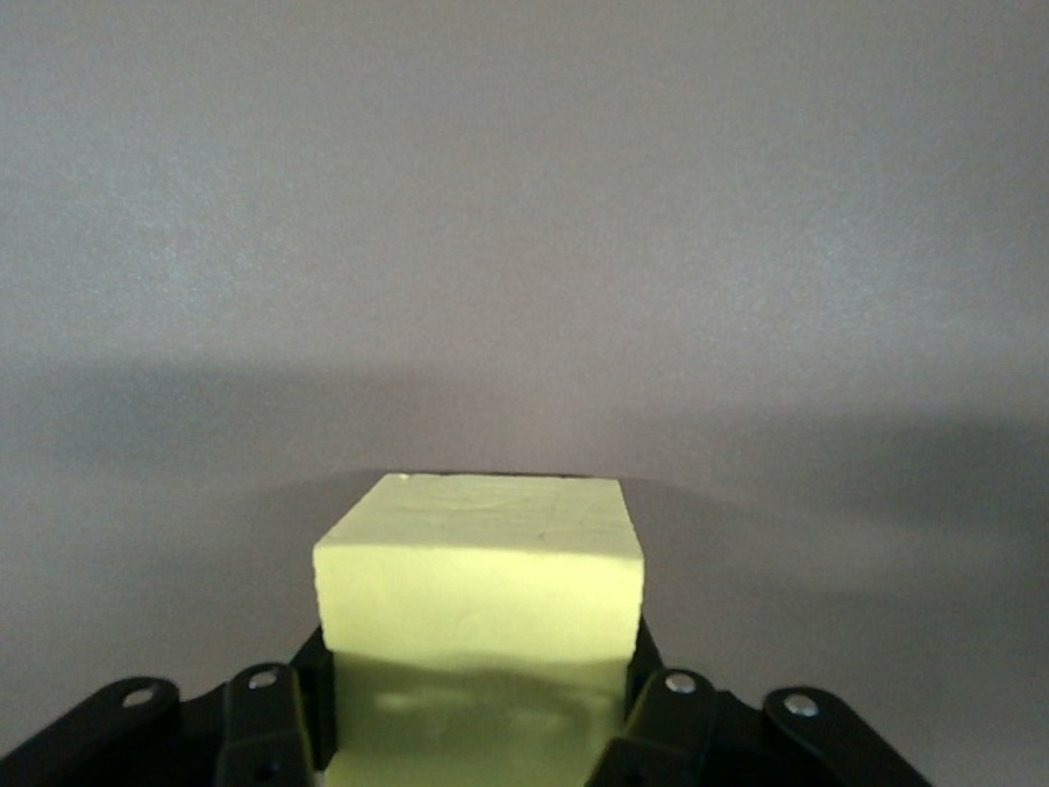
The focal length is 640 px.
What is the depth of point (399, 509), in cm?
14.4
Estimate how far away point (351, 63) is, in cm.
18.1
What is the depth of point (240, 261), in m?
0.186
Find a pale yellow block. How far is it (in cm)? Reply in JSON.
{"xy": [479, 597], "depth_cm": 11.9}
